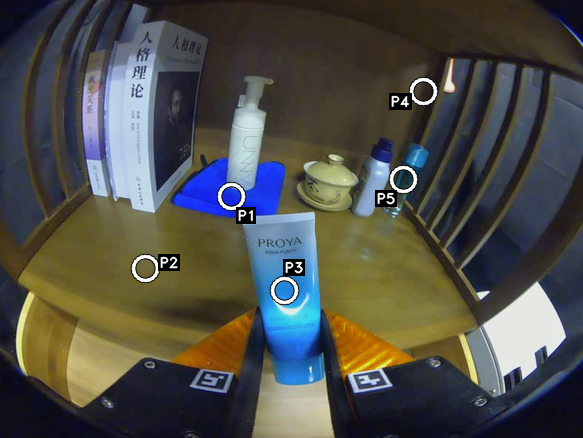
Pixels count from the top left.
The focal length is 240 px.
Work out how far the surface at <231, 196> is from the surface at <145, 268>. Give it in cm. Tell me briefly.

Looks like 15.1 cm.

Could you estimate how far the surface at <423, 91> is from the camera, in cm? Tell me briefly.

That's 32.7 cm.

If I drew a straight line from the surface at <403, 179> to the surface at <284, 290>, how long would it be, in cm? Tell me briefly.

approx 32.5 cm

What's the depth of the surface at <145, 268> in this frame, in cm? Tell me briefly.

20.1 cm from the camera.

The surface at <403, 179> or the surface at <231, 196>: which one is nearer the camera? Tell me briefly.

It looks like the surface at <231, 196> is nearer.

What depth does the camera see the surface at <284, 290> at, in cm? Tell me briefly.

Estimated at 11.7 cm.

